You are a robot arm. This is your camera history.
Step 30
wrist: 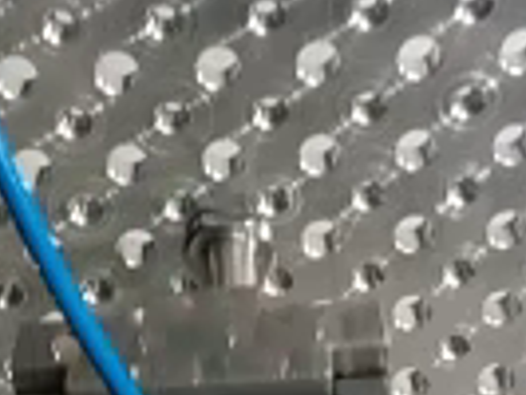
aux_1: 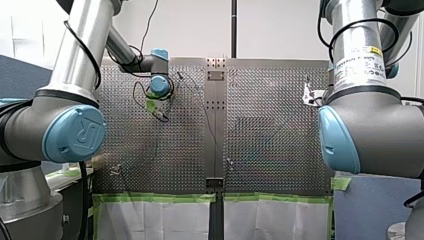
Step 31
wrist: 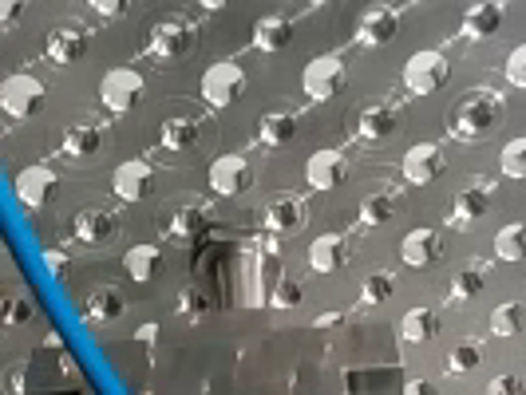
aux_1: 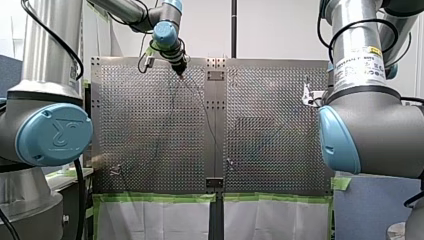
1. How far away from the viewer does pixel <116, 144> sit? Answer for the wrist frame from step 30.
24.3 cm.
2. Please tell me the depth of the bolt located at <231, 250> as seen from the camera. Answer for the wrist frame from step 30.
24.5 cm.
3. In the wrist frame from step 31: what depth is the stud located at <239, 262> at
24.5 cm.
